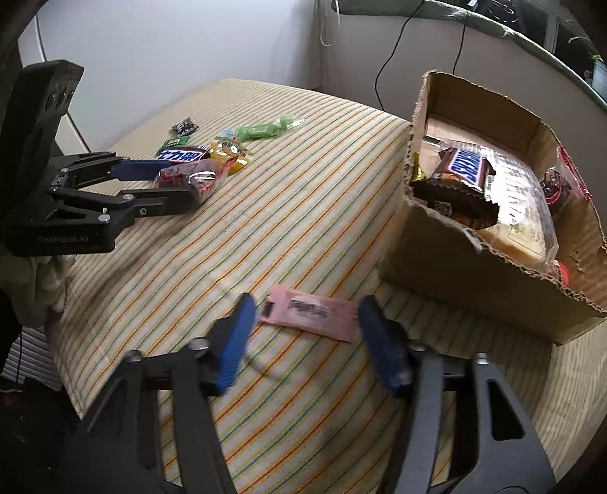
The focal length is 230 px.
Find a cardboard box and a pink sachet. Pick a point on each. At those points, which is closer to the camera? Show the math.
Cardboard box: at (466, 281), depth ≈ 8.5 cm
Pink sachet: at (311, 312), depth ≈ 11.8 cm
Compare the depths: 8.5 < 11.8
Answer: cardboard box
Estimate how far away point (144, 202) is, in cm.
11.7
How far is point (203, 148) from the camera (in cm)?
19.1
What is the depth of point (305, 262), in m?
0.137
